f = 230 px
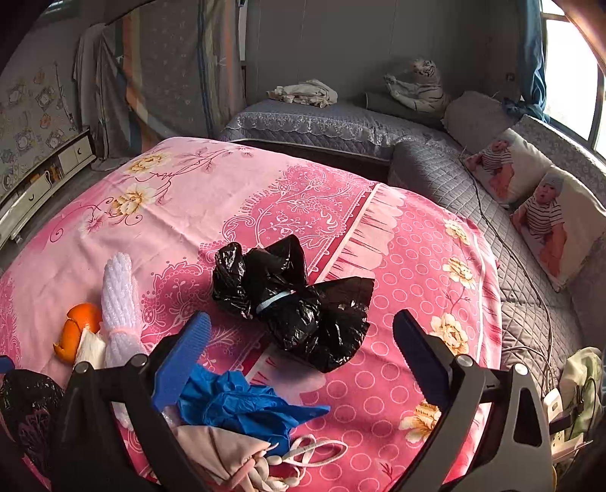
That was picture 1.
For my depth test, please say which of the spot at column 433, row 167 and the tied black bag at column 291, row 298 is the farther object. spot at column 433, row 167
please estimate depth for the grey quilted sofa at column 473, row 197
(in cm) 68.3
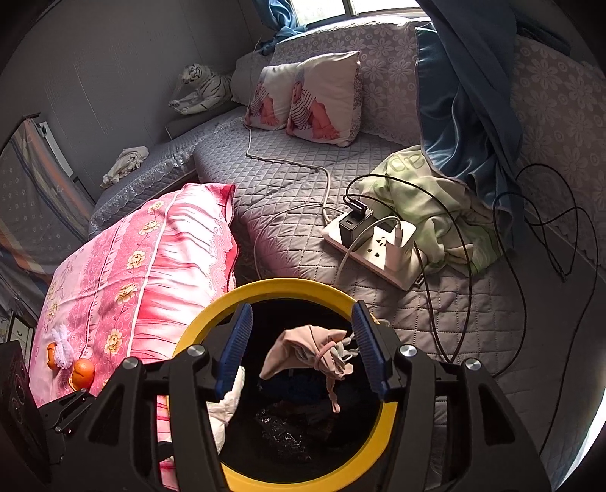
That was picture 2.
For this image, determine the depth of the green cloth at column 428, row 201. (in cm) 37.1
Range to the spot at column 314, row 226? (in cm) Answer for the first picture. 26.4
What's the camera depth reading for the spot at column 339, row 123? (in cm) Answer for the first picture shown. 113.3
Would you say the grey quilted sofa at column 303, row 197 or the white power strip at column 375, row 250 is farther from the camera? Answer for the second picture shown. grey quilted sofa
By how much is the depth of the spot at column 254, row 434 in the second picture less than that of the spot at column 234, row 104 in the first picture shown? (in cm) 131.1
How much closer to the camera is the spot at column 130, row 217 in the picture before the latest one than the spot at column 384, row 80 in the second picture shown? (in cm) 36.2
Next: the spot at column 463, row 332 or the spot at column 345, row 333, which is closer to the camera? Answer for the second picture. spot at column 345, row 333
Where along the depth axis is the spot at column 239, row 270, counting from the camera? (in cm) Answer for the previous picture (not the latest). 17.0
